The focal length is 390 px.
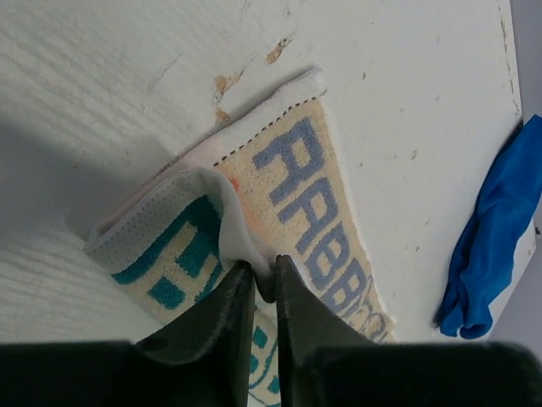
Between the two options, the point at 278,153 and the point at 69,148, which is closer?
the point at 69,148

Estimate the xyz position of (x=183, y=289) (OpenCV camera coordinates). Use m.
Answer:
(-0.039, 0.039, 0.179)

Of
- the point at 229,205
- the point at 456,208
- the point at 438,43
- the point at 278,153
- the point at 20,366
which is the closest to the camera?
the point at 20,366

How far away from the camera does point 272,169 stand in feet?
0.647

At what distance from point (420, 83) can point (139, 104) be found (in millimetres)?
200

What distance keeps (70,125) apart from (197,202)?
5.7cm

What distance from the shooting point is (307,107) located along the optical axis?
0.199m

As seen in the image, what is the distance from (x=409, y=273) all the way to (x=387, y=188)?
12.3cm

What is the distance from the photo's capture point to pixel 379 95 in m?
0.239

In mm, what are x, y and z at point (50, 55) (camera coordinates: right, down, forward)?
(-68, -45, 122)

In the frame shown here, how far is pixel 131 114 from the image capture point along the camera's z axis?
144mm

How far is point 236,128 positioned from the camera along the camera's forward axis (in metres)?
0.175

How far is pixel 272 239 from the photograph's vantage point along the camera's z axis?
213 mm

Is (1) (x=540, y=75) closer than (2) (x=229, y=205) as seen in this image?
No

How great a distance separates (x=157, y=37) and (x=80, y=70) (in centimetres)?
2.9

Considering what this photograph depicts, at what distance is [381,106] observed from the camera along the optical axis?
0.804ft

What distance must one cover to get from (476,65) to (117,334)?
0.323 m

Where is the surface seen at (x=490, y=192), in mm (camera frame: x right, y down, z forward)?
(241, -12, 419)

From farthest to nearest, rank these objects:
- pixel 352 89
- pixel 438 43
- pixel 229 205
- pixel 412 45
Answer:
pixel 438 43
pixel 412 45
pixel 352 89
pixel 229 205

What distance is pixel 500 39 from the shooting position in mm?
327

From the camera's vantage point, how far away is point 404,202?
31.2 cm

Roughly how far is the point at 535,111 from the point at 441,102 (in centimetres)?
23.7
